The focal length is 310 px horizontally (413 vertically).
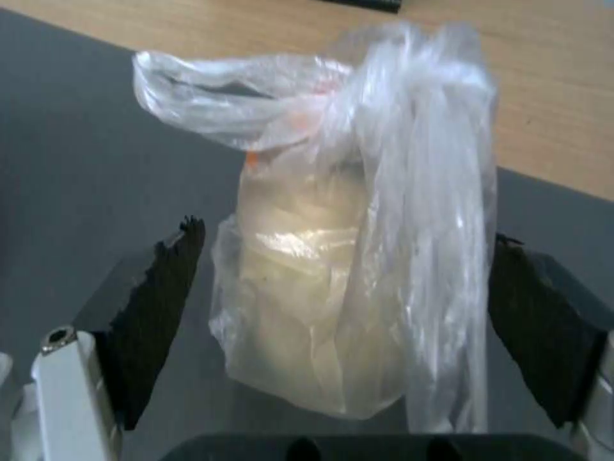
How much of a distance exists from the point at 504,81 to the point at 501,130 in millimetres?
49

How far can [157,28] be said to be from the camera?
0.796 feet

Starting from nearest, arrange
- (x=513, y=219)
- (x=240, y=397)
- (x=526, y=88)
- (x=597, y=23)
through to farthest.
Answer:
(x=240, y=397) < (x=513, y=219) < (x=526, y=88) < (x=597, y=23)

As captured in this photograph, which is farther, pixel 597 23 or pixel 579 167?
pixel 597 23

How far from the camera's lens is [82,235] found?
0.14 metres

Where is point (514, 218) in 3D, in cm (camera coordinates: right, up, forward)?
(11.2, 0.7, 16.9)

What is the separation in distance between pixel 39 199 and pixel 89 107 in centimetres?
5.6

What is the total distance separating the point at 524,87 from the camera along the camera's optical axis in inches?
9.15

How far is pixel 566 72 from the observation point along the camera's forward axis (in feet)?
0.81

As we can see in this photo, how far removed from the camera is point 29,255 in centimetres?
13.9

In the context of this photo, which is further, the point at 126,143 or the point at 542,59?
the point at 542,59

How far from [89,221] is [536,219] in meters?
0.23

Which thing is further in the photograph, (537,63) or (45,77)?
(537,63)

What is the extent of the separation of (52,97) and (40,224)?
0.257 feet

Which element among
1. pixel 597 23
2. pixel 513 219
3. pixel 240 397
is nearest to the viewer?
pixel 240 397

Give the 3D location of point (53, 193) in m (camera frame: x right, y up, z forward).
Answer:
(-0.128, 0.015, 0.155)

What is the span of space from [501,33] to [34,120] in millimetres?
349

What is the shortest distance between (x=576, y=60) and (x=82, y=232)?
363 mm

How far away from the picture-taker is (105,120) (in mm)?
182

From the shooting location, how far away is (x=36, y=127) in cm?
17.6

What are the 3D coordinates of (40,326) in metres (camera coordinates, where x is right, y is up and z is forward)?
(-0.108, -0.028, 0.125)

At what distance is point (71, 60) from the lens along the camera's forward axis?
207 mm

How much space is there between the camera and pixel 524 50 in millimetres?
260
